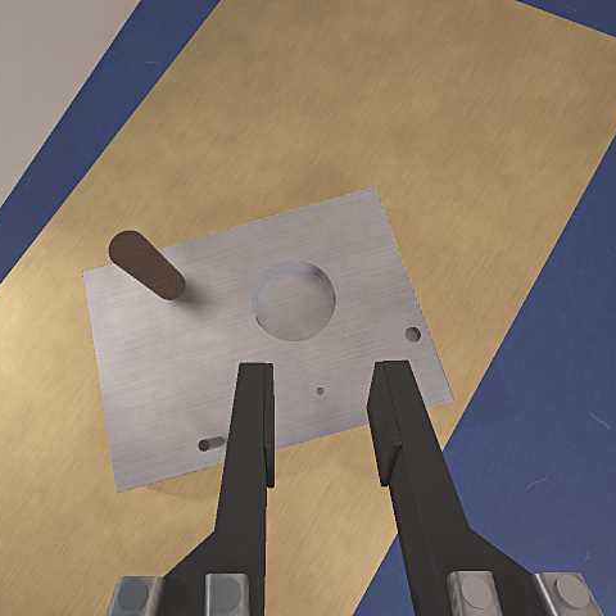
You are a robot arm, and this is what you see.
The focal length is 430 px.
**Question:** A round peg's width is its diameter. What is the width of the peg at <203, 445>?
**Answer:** 0.6 cm

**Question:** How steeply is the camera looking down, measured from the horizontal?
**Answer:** 76°

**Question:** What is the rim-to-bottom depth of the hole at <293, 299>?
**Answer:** 2.0 cm

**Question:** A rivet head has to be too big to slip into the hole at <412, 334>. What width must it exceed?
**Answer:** 0.9 cm

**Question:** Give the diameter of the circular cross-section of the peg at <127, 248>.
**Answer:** 2.0 cm

